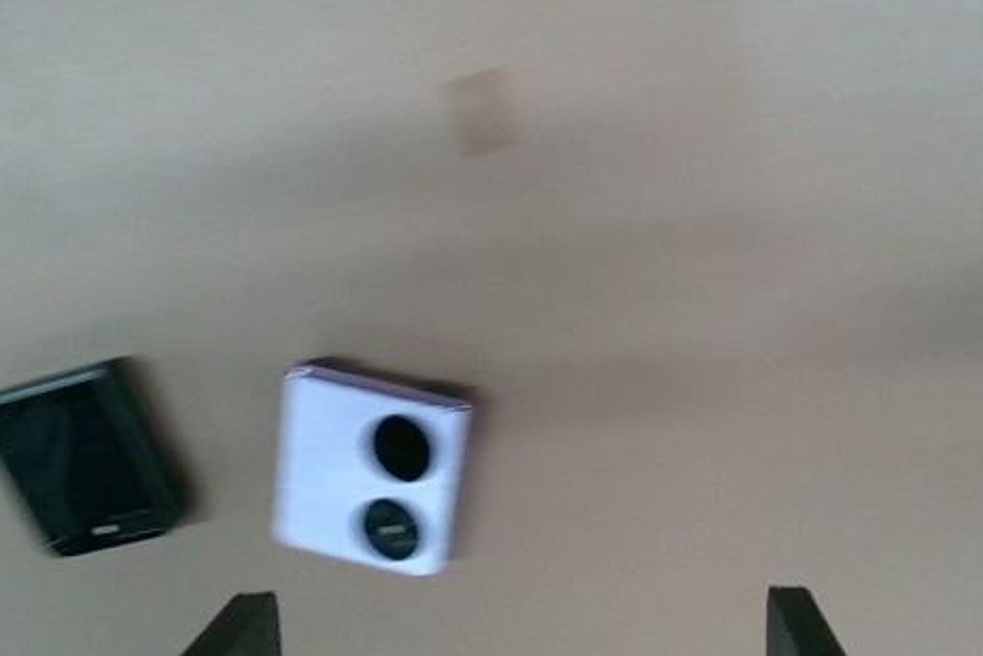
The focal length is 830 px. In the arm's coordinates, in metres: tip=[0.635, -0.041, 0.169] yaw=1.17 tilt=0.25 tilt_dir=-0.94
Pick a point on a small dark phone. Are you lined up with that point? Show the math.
Small dark phone: pixel (77, 455)
Going straight down, the gripper lands at: (609, 319)
Gap right in the picture ≈ -0.239 m
Gap up in the picture ≈ -0.064 m
Picture right, in the arm's axes = (cos(yaw), sin(yaw)) = (cos(1.17), sin(1.17)) = (0.390, 0.921)
Picture up, in the arm's axes = (-sin(yaw), cos(yaw)) = (-0.921, 0.390)
Move = gap right × picture right + gap up × picture up = -0.239 × (0.390, 0.921) + (-0.064) × (-0.921, 0.390) = (-0.034, -0.245) m
New position = tip + move = (0.635, -0.041) + (-0.034, -0.245) = (0.601, -0.286) m
Length of the move = √((-0.034)² + (-0.245)²) = 0.247 m
Lined up (within 0.02 m)? 0.247 ≥ 0.02, so no
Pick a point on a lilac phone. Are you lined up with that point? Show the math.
Lilac phone: pixel (372, 468)
Going straight down, the gripper lands at: (609, 319)
Gap right in the picture ≈ -0.100 m
Gap up in the picture ≈ -0.063 m
Picture right, in the arm's axes = (cos(yaw), sin(yaw)) = (cos(1.17), sin(1.17)) = (0.390, 0.921)
Picture up, in the arm's axes = (-sin(yaw), cos(yaw)) = (-0.921, 0.390)
Move = gap right × picture right + gap up × picture up = -0.100 × (0.390, 0.921) + (-0.063) × (-0.921, 0.390) = (0.019, -0.117) m
New position = tip + move = (0.635, -0.041) + (0.019, -0.117) = (0.654, -0.158) m
Length of the move = √(0.019² + (-0.117)²) = 0.119 m
Lined up (within 0.02 m)? 0.119 ≥ 0.02, so no
